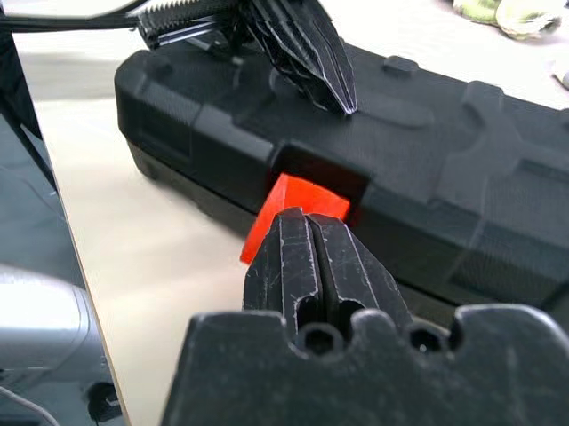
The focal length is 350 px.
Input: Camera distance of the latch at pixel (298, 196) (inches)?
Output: The latch at pixel (298, 196) sits about 5.4 in away.
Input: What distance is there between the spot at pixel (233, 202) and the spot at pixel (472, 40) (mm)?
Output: Straight line: 394 mm.
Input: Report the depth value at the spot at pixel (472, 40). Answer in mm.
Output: Looks like 405 mm.
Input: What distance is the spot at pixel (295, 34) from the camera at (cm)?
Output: Looks like 15.0 cm.
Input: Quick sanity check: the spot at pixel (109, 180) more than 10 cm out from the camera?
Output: yes
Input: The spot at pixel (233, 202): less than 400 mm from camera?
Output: yes
